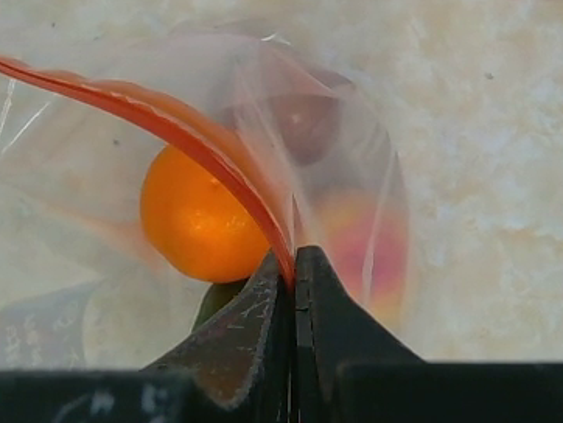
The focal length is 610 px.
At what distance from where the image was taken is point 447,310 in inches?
14.93

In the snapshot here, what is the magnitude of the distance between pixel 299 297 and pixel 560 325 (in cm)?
33.9

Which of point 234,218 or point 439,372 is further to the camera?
point 234,218

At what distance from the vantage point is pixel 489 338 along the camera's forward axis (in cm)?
38.3

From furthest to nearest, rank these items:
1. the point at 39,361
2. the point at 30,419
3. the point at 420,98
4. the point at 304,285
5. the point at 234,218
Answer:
the point at 420,98
the point at 39,361
the point at 234,218
the point at 304,285
the point at 30,419

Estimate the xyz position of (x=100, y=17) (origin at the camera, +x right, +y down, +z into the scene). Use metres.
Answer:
(-0.104, -0.112, 0.350)

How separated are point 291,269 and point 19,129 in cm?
27.1

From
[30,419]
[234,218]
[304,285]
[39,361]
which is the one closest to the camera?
[30,419]

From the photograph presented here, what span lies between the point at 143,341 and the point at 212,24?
0.617 ft

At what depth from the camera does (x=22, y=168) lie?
0.344 meters

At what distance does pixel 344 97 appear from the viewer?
0.370 meters

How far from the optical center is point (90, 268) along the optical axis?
1.144 ft

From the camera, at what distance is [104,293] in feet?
1.147

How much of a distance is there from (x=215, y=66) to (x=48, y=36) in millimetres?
95

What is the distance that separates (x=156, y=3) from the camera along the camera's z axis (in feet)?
1.163

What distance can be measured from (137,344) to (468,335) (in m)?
0.200

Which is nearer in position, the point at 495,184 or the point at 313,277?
the point at 313,277

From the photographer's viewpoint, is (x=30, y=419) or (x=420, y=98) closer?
(x=30, y=419)

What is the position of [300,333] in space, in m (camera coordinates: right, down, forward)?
(0.003, 0.018, 0.094)

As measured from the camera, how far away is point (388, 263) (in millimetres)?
369

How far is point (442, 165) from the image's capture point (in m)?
0.380

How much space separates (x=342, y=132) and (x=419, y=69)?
0.067 metres

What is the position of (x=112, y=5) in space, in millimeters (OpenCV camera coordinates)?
(-98, -120, 351)
